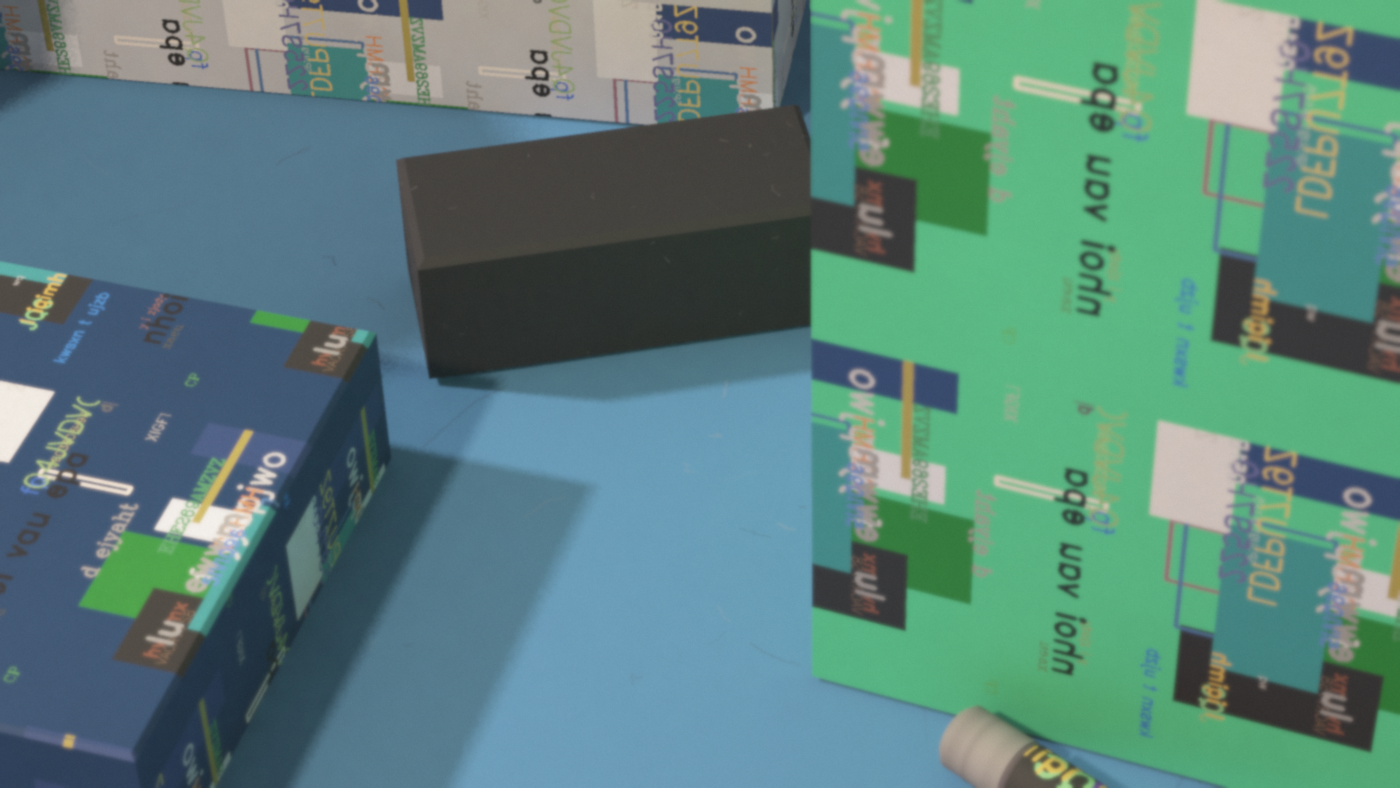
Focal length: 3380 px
nearer of point (709, 32) and point (96, 439) - Point (96, 439).
nearer of point (995, 601) and point (679, 28) - Point (995, 601).
nearer of point (589, 643) and point (113, 133) - Point (589, 643).
Euclidean the block at (609, 240)–point (709, 32) - 2 inches.
point (113, 133) ↔ point (679, 28) distance - 4 inches.
distance camera to the block at (609, 240) - 20 inches.
point (589, 643) / point (96, 439) distance - 3 inches.
dist point (995, 601) to point (519, 174) - 5 inches.
